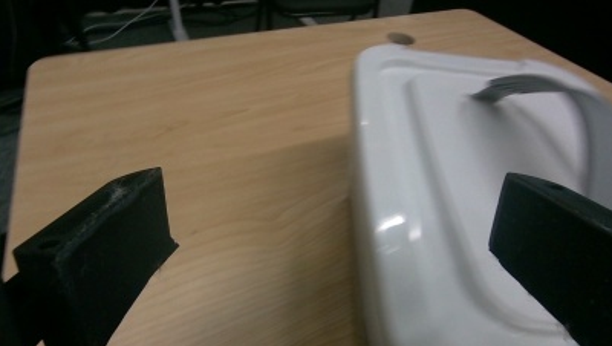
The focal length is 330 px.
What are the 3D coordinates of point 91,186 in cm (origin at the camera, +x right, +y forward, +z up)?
(-19.8, 29.9, -1.2)

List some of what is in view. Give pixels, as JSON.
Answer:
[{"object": "container", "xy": [449, 201]}]

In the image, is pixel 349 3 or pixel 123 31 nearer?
pixel 349 3

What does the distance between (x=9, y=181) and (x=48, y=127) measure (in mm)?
995

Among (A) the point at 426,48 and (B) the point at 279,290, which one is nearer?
(B) the point at 279,290

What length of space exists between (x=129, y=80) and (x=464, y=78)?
1.279 feet

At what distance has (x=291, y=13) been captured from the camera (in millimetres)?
1118

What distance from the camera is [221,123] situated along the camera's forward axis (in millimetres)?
378

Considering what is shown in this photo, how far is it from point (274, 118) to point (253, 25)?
1664 mm

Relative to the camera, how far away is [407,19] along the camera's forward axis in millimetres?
632

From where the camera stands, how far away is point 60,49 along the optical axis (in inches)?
57.01

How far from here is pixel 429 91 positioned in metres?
0.22

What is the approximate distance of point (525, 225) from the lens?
0.261 ft

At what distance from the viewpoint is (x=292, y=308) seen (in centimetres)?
24.4

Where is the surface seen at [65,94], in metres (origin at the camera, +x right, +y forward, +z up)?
(-0.292, 0.392, 0.095)

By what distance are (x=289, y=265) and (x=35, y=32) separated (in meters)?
1.60

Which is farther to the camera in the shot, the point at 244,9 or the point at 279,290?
the point at 244,9

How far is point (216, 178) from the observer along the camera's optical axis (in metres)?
0.32
